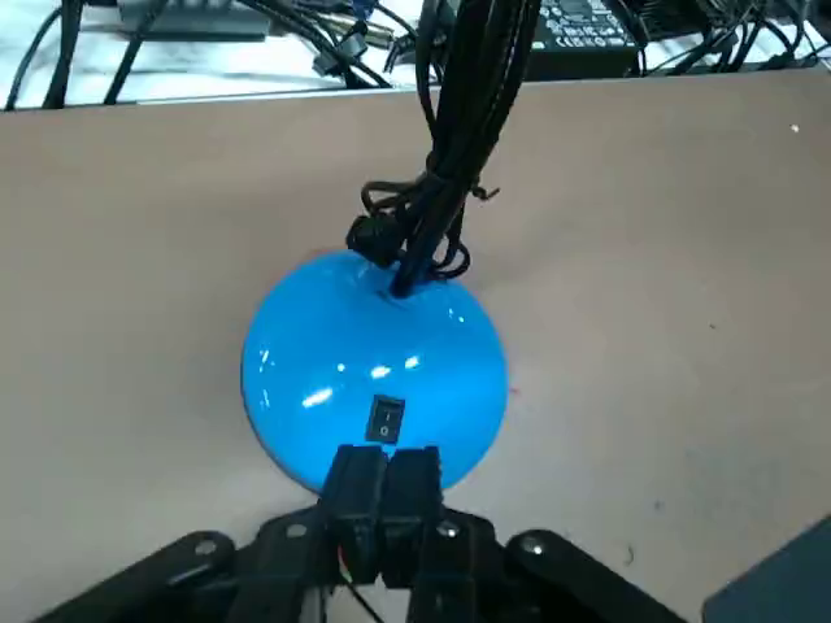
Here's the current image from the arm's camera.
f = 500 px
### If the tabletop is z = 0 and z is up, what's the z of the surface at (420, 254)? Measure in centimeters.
6.4 centimeters.

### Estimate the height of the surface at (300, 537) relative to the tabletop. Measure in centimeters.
14.0 centimeters.

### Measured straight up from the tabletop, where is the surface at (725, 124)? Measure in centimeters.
0.0 centimeters.

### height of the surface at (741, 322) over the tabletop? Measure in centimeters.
0.0 centimeters.

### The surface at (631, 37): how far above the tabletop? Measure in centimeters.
2.6 centimeters.

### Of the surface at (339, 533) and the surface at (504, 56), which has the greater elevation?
The surface at (504, 56).

